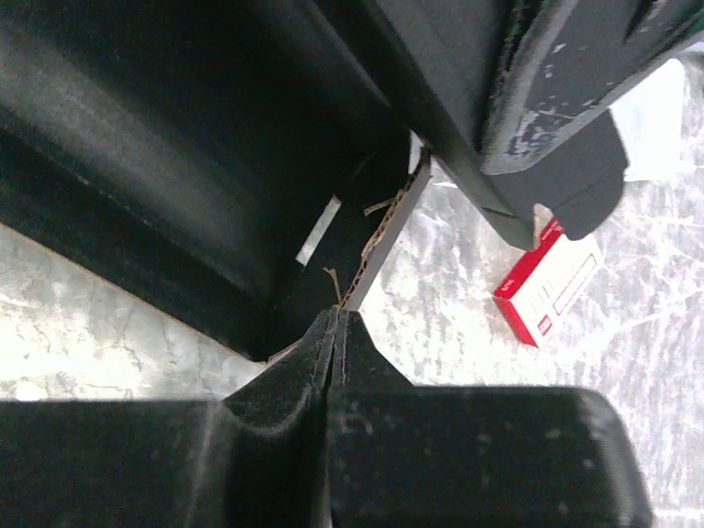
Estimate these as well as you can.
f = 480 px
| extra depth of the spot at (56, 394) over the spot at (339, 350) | 47 mm |
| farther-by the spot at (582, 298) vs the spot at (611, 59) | 199 mm |
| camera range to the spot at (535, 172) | 118 mm |
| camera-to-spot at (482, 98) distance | 101 mm |
